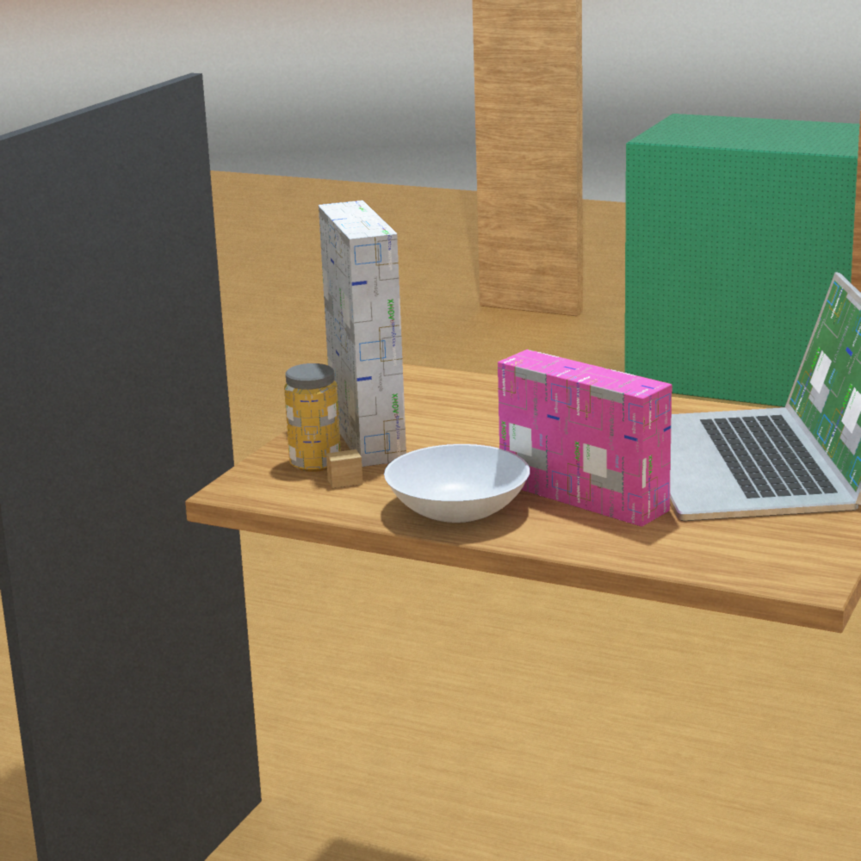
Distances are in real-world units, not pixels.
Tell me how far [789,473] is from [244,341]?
137.26 inches

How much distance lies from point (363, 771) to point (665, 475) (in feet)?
4.229

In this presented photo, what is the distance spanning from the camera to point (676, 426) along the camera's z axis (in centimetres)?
234.5

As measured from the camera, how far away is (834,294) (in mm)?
2314

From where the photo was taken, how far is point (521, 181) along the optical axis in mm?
5530

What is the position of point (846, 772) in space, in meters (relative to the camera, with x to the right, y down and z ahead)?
(0.738, 0.607, 3.127)

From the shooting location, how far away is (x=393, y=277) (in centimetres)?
220.4

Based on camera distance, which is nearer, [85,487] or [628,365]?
[85,487]

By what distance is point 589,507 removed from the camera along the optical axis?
212.8 centimetres

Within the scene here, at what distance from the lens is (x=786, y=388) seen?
15.686 ft

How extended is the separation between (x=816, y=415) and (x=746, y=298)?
8.227 ft

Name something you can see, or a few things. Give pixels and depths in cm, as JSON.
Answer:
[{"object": "laptop", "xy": [782, 442], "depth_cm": 227.6}, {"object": "jar", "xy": [312, 416], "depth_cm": 224.0}]

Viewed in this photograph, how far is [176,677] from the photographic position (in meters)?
2.792

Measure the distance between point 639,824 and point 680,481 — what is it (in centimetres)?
102.8

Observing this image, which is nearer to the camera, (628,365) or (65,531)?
(65,531)

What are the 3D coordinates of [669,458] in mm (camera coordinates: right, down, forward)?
(284, 33, 2094)

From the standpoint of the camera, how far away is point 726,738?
3.247 metres

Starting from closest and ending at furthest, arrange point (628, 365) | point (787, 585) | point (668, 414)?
point (787, 585) < point (668, 414) < point (628, 365)
